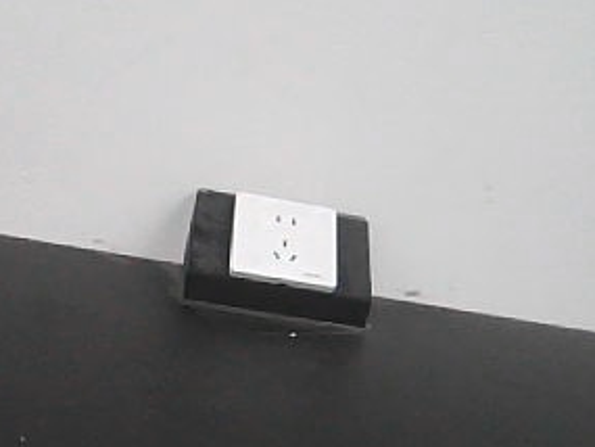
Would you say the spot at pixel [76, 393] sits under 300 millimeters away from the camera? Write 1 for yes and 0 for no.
0
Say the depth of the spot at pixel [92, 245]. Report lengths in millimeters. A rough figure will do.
855 millimeters
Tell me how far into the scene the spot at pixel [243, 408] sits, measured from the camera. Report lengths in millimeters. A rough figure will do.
618 millimeters
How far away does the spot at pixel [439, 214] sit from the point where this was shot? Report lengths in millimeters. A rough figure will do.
881 millimeters
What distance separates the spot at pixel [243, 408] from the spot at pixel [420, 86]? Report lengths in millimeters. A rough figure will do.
346 millimeters
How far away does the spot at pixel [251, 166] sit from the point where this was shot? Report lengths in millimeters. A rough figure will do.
852 millimeters
